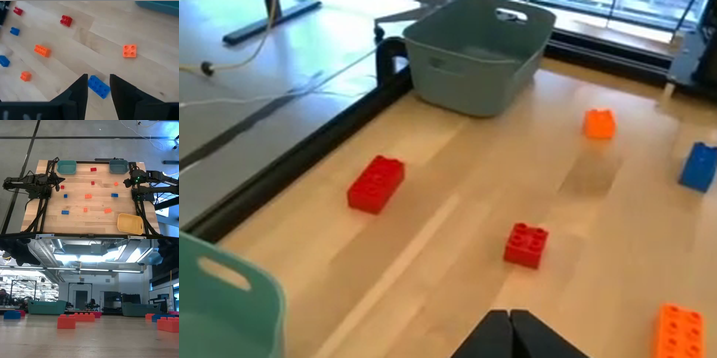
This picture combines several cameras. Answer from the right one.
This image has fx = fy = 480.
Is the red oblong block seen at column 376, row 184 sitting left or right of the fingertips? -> Left
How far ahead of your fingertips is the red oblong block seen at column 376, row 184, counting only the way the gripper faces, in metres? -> 0.363 metres
